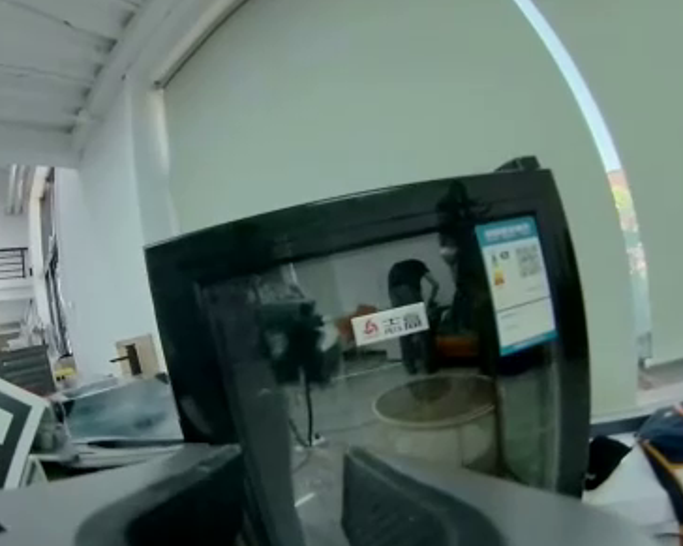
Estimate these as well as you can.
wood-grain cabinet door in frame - No
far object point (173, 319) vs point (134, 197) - Point (134, 197)
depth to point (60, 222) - 85 inches
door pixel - (423, 346)
